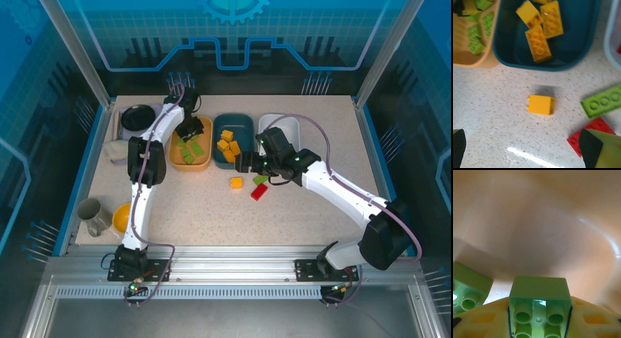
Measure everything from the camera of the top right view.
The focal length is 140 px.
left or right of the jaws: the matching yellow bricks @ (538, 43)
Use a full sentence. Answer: Horizontally, the matching yellow bricks @ (538, 43) is offset from the gripper to the right.
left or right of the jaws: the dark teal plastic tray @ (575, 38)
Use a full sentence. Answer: Horizontally, the dark teal plastic tray @ (575, 38) is offset from the gripper to the right.
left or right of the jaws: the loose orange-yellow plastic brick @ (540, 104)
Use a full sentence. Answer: Horizontally, the loose orange-yellow plastic brick @ (540, 104) is offset from the gripper to the right.
